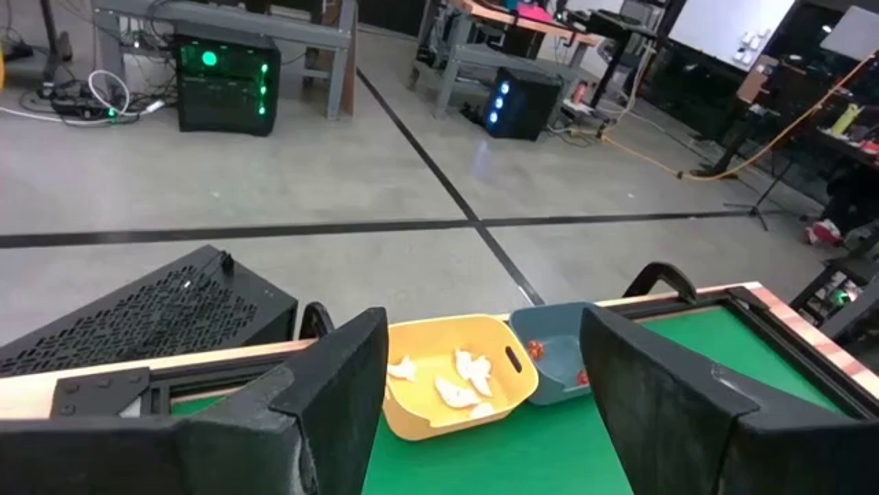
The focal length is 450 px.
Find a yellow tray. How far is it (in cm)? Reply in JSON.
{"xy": [426, 338], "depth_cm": 47.3}
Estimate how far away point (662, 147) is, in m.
4.233
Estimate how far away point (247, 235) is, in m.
1.729
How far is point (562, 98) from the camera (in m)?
3.515
